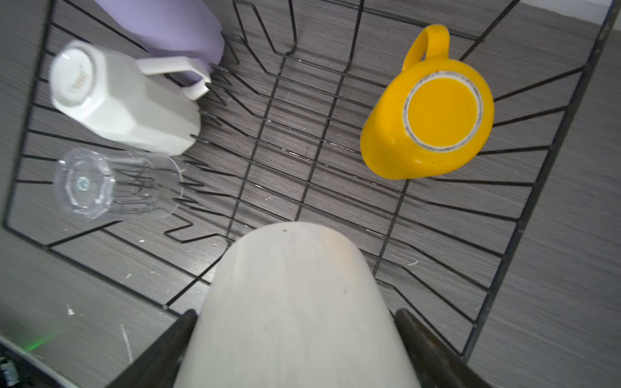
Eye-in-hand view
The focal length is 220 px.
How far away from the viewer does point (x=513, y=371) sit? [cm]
26.1 cm
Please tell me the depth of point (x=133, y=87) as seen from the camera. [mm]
188 mm
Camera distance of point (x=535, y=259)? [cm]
25.4 cm
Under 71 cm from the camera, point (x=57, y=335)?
yes
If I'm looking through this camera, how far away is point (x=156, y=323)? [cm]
33.0 cm
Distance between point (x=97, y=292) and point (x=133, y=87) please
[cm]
33.0 cm
